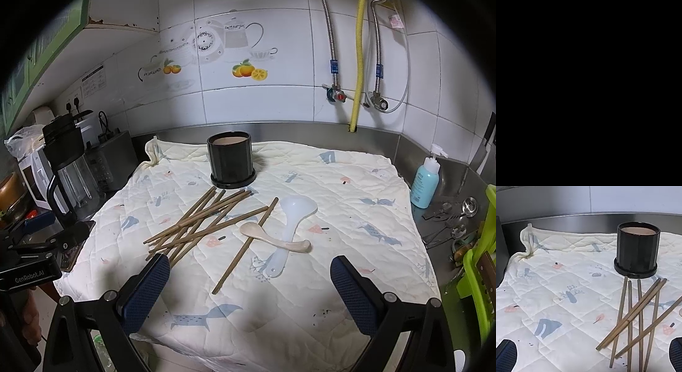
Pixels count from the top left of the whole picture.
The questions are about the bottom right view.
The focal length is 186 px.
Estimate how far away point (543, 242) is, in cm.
54.4
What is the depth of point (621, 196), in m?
0.509
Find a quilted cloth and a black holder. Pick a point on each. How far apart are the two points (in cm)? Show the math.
Quilted cloth: pixel (562, 288), depth ≈ 41.2 cm
Black holder: pixel (637, 250), depth ≈ 39.8 cm
Difference in the image plane ≈ 18.6 cm
Depth difference = 41.2 - 39.8 = 1.4 cm
Distance = √(difference in the image plane² + depth difference²) = √(18.6² + 1.4²) = 18.7 cm
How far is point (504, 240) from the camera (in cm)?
47.9
